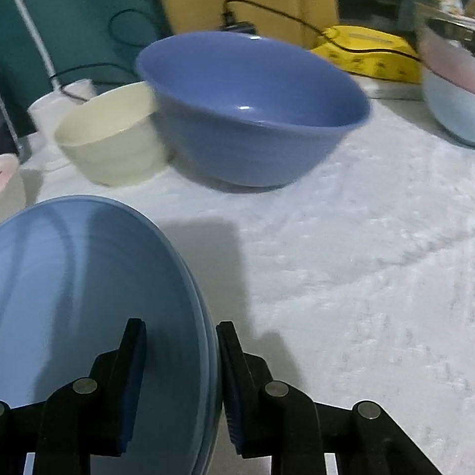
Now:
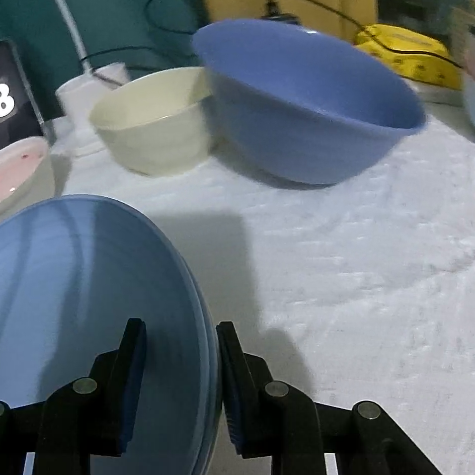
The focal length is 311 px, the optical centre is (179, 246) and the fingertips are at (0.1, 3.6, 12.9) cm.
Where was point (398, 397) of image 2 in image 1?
[341, 390]
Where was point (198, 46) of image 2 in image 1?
[141, 64]
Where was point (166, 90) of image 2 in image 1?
[125, 104]
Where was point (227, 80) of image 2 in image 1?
[167, 98]
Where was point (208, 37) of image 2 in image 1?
[153, 55]
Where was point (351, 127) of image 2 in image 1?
[294, 131]
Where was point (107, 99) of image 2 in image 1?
[71, 116]
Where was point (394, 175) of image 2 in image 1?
[345, 173]
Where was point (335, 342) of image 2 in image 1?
[275, 337]
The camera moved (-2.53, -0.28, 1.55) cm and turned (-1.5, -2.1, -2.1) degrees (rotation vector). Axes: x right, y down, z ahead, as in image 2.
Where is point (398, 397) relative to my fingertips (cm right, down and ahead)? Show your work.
In image 1: (341, 390)
Lens distortion: too large to triangulate
Estimated depth ≈ 11.3 cm
Right of the camera ≈ 11.0 cm
Down from the camera ≈ 7.6 cm
From the fingertips = (right, down, depth) − fingertips = (11.0, 7.6, 11.3) − (0.1, 3.6, 12.9) = (10.9, 4.0, -1.6) cm
Between the fingers? no
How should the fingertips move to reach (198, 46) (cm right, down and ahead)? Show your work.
In image 1: (141, 64)
Lens distortion: too large to triangulate
Estimated depth ≈ 16.0 cm
Right of the camera ≈ 1.2 cm
Down from the camera ≈ -12.2 cm
From the fingertips = (right, down, depth) − fingertips = (1.2, -12.2, 16.0) − (0.1, 3.6, 12.9) = (1.1, -15.8, 3.1) cm
Between the fingers? no
